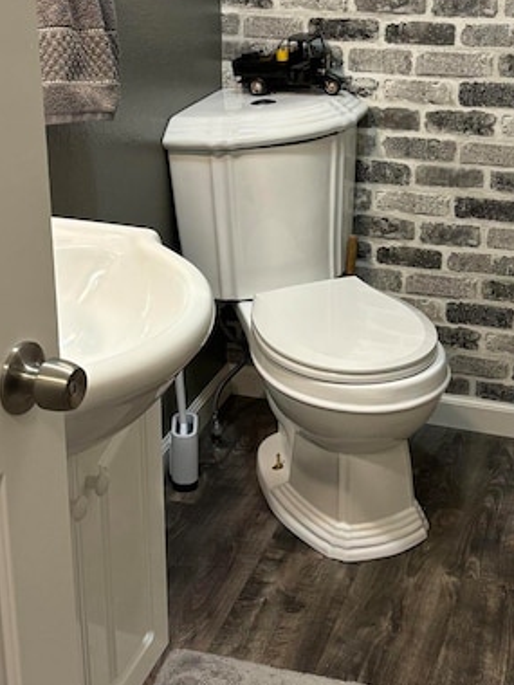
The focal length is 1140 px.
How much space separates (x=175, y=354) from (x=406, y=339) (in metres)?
1.15

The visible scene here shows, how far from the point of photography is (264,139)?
2614mm

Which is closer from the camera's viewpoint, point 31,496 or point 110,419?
point 31,496

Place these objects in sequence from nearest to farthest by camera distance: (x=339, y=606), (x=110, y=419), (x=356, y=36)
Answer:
1. (x=110, y=419)
2. (x=339, y=606)
3. (x=356, y=36)

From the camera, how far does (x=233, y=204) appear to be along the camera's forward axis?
269 cm

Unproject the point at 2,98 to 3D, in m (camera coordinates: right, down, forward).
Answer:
(-0.23, -0.23, 1.03)

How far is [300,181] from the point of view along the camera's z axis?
270 centimetres

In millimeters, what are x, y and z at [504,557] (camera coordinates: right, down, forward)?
(550, 476, 2574)

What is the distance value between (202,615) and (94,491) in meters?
0.77

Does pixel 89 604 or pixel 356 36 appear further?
pixel 356 36

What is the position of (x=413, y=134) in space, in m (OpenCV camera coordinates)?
(0.40, -0.54, 2.89)

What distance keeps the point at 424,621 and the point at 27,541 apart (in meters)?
1.33

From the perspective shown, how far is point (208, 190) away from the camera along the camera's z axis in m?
2.68

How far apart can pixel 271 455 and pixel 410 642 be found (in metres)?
0.65

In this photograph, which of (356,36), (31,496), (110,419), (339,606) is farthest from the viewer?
(356,36)

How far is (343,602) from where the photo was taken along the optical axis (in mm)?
2420

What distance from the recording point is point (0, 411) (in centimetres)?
113

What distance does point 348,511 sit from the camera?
2588 mm

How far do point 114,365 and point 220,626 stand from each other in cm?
111

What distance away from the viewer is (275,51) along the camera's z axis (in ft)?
9.37

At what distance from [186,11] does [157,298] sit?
3.99 ft

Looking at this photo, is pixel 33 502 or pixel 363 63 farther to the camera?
pixel 363 63

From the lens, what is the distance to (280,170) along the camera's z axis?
267 centimetres
